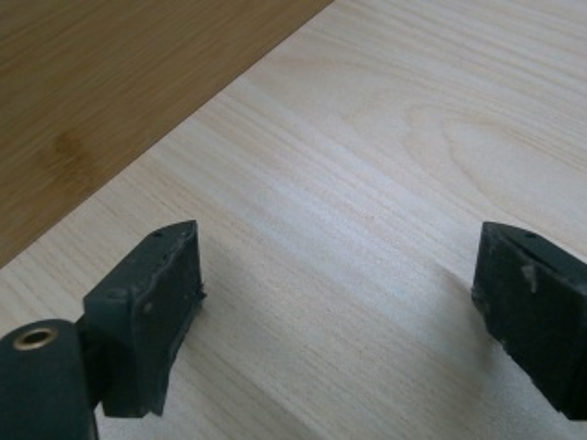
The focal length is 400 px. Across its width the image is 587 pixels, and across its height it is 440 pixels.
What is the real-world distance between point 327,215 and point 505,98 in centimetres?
8.1

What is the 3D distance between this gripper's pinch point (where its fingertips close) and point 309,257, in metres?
0.008

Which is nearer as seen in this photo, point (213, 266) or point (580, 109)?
point (213, 266)

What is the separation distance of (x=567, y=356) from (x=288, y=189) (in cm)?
8.2

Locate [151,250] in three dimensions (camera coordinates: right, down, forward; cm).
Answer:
(-2.7, 0.6, 7.8)

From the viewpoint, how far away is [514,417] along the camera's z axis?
0.09m

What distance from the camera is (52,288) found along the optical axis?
109mm

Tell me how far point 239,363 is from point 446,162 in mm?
87

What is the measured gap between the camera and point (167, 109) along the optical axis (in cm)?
12.9

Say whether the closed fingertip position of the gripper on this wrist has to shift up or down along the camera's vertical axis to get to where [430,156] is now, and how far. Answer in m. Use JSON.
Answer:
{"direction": "up", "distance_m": 0.027}

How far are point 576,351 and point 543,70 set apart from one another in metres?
0.13

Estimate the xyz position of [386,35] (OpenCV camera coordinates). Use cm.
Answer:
(3.7, -7.4, 15.9)

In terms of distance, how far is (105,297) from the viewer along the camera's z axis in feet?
0.20

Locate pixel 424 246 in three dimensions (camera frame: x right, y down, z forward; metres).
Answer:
(0.037, 0.008, 0.112)

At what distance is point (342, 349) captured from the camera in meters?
0.10

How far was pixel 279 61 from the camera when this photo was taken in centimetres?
15.2

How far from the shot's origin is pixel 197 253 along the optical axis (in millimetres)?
89

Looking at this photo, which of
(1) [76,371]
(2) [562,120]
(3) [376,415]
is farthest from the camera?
(2) [562,120]

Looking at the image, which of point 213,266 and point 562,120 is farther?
point 562,120

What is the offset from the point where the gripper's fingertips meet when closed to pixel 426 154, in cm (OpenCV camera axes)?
(3.2, -2.8, 1.6)

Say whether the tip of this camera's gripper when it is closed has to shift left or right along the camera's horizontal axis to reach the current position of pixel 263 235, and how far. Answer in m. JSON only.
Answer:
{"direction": "left", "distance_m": 0.020}

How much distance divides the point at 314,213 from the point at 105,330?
0.07 meters

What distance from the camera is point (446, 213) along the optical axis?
0.12 m

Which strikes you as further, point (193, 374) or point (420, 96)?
point (420, 96)

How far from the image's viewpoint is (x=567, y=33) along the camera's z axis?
0.515ft

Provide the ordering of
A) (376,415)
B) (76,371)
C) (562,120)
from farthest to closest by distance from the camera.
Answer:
(562,120) → (376,415) → (76,371)

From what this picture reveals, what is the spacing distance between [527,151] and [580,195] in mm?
21
